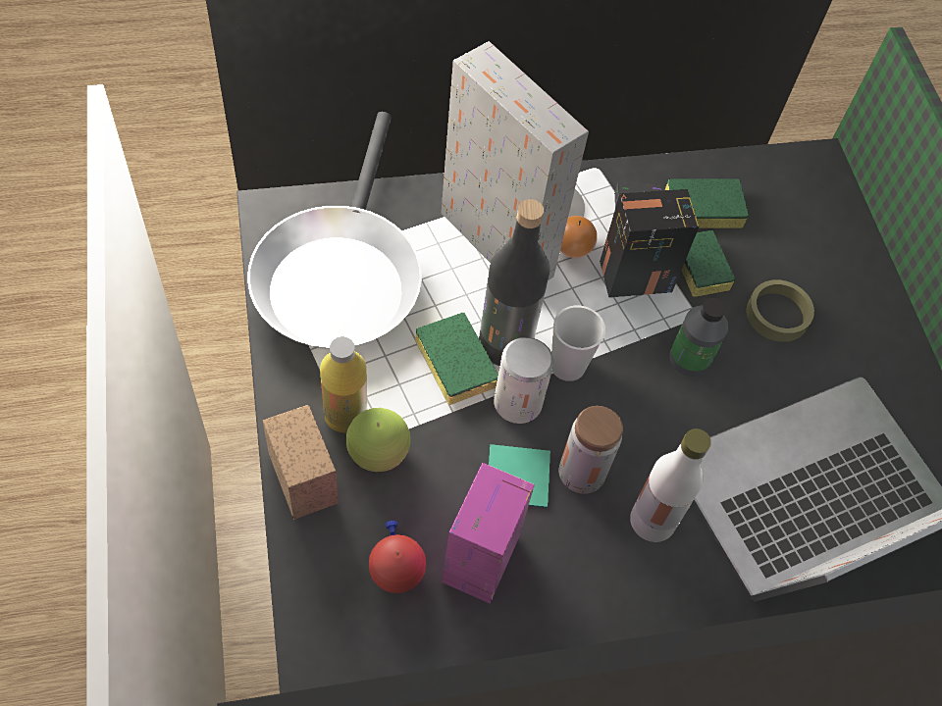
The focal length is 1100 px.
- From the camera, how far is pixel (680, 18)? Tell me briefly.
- In this image, the depth of pixel (680, 18) is roughly 1.77 metres.
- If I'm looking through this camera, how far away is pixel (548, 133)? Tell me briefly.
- The distance between the lens and pixel (548, 133) is 1.33 metres.
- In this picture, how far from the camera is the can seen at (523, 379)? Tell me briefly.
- The can seen at (523, 379) lies at roughly 1.37 metres from the camera.
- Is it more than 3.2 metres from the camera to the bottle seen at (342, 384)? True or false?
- False.
